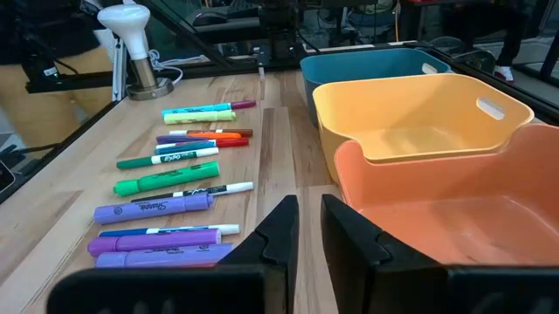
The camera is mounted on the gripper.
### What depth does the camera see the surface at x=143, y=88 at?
around 61.3 centimeters

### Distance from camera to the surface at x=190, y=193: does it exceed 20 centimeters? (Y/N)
Y

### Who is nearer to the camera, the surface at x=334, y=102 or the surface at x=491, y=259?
the surface at x=491, y=259

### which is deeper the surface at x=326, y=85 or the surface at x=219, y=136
the surface at x=219, y=136

